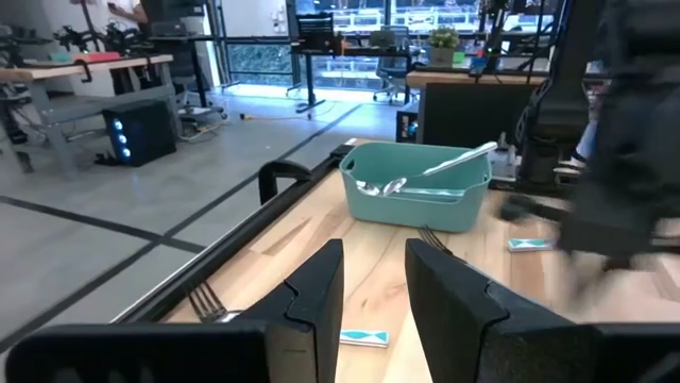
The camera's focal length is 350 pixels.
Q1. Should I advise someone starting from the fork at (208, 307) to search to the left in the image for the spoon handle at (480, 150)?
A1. no

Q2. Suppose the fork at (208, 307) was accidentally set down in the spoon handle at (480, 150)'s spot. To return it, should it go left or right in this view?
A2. left

